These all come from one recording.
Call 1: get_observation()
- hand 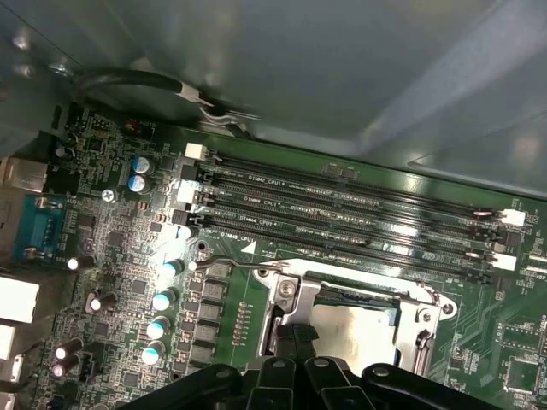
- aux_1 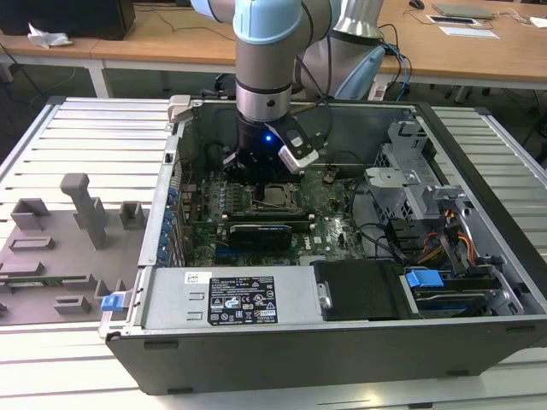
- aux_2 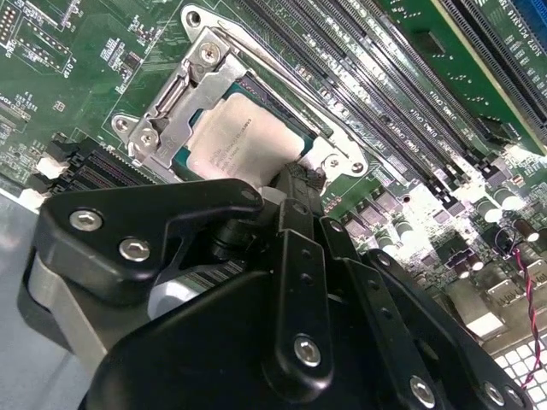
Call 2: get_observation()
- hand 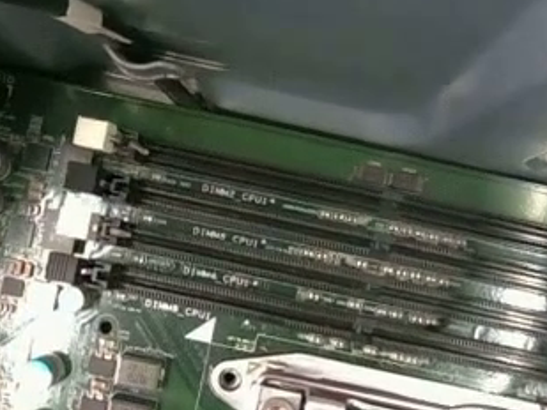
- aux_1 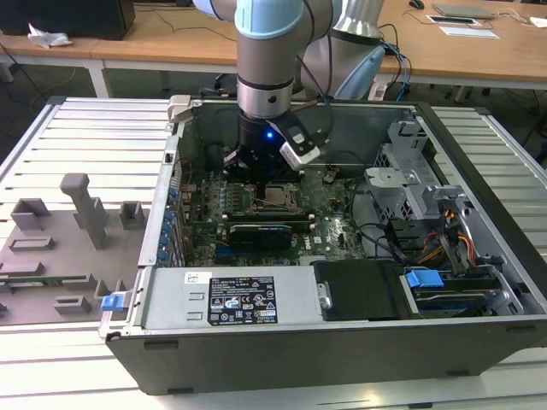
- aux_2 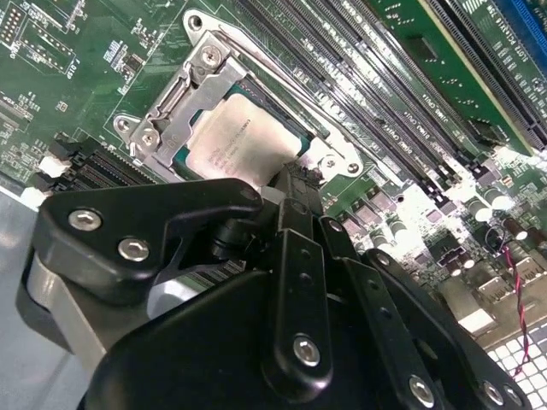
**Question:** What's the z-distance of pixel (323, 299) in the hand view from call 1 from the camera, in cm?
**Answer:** ~16.3 centimeters.

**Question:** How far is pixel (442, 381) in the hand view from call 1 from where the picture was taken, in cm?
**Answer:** ~16.9 centimeters.

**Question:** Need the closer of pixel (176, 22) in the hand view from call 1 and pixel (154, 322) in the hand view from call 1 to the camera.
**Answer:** Pixel (176, 22) in the hand view from call 1.

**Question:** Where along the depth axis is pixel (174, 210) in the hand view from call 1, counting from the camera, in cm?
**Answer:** ~15.0 centimeters.

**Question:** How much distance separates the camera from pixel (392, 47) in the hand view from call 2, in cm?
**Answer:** ~12.0 centimeters.

